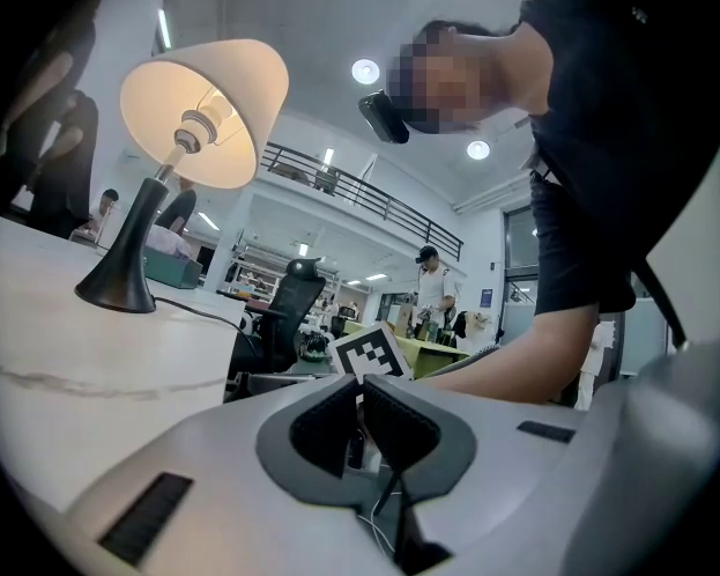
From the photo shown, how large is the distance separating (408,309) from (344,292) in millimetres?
5146

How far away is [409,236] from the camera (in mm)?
3681

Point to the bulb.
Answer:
[214, 112]

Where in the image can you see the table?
[95, 376]

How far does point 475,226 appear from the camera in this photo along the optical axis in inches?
176.00

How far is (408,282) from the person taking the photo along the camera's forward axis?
6.00m

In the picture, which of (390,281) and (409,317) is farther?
(390,281)

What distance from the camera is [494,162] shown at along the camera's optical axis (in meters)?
3.42

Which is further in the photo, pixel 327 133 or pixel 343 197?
pixel 327 133

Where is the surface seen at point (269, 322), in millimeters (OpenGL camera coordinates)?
(-450, -170, -810)

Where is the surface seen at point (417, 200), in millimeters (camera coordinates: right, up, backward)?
(1548, 2353, -4314)

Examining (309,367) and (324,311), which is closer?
(309,367)

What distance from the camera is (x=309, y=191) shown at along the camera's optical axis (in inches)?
112.73

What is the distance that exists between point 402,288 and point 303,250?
3.57m

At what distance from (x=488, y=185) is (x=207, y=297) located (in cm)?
620.3

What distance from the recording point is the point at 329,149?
4569 mm

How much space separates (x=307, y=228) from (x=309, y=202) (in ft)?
3.11

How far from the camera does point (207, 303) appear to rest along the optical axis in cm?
30.9

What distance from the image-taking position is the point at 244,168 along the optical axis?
19.4 centimetres

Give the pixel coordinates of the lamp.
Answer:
(188, 139)
